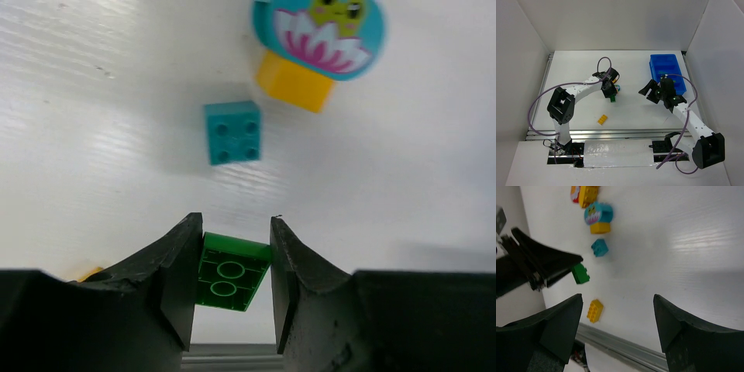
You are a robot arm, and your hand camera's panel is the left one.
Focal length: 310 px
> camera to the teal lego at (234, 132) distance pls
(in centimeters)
17.3 cm
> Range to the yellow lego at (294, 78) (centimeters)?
15.2 cm
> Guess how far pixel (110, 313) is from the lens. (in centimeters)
5.0 cm
